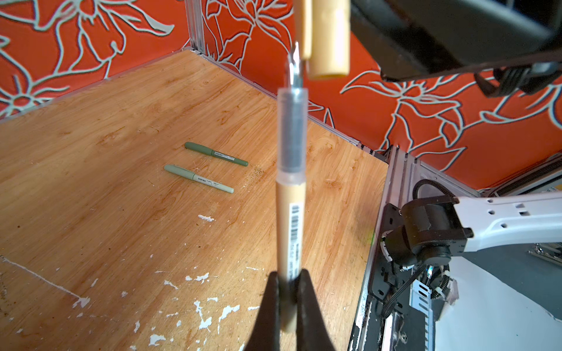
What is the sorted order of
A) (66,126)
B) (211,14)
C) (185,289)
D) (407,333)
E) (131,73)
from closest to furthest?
(185,289) < (407,333) < (66,126) < (131,73) < (211,14)

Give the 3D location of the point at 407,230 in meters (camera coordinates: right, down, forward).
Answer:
(0.194, 0.093, 0.317)

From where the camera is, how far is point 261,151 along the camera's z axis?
470 mm

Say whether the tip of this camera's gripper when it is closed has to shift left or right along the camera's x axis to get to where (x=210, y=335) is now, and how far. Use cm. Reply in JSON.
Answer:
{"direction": "left", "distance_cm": 10.1}

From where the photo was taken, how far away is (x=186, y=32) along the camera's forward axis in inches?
25.63

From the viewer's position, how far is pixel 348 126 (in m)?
0.632

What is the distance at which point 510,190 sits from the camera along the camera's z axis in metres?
0.506

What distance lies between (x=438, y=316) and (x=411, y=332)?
67mm

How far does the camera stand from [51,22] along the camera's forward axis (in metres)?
0.388

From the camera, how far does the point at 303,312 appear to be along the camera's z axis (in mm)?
68

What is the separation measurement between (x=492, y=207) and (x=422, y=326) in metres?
0.214

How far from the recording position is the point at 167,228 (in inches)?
12.98

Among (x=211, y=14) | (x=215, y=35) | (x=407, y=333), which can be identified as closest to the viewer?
(x=407, y=333)

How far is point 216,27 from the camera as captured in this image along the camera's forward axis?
637mm

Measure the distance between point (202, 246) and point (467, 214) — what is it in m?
0.402

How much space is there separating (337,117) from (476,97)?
32.5cm

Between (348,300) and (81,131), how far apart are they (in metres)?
0.586

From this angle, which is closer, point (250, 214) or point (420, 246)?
point (420, 246)

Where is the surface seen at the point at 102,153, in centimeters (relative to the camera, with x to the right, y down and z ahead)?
(-35.2, -2.7, 37.7)

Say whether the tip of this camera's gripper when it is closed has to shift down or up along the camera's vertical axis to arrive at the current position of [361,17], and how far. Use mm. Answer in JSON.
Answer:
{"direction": "up", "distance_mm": 101}

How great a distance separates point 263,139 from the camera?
49.3cm

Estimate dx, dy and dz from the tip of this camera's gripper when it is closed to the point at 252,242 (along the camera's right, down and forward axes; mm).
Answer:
(-58, 71, 253)

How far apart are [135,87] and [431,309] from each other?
778 millimetres

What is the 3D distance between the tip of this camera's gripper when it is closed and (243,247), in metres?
0.267

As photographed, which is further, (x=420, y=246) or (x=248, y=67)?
(x=248, y=67)

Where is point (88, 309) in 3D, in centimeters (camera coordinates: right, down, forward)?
(-25.5, 17.1, 25.6)

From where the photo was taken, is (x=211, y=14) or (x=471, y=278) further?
(x=211, y=14)
